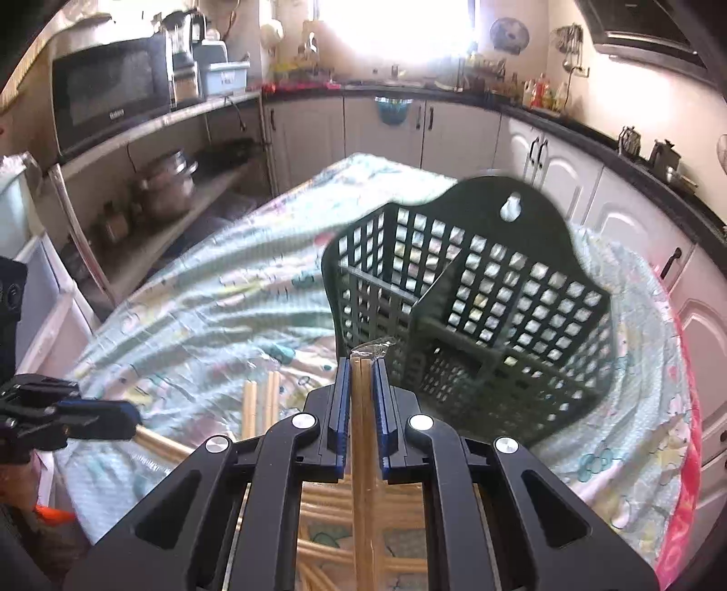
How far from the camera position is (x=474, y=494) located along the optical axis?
0.163 feet

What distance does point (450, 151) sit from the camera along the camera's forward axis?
4.227 feet

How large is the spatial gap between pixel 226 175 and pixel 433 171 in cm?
105.3

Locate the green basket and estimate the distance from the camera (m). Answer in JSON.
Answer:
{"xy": [473, 309], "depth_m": 0.205}

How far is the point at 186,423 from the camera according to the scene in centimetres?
18.4

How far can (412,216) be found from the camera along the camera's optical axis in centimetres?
19.2

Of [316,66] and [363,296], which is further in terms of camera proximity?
[316,66]

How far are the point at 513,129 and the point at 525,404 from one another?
1.40 meters

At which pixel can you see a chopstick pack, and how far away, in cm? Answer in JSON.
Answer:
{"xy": [164, 448], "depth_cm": 12.2}

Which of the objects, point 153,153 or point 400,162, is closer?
point 153,153

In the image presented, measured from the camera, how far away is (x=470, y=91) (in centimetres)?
133.3

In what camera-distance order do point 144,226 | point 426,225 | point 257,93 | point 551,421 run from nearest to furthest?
point 551,421, point 426,225, point 144,226, point 257,93

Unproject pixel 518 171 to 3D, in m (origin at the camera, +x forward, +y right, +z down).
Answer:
(1.051, 0.730, -0.590)

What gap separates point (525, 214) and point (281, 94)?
148.0 centimetres

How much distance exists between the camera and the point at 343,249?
0.587ft

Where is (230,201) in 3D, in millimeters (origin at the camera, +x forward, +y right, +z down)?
(1129, -600, -448)

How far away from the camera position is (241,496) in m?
0.06

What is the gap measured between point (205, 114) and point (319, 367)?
1683mm

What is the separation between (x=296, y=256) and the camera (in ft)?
1.14
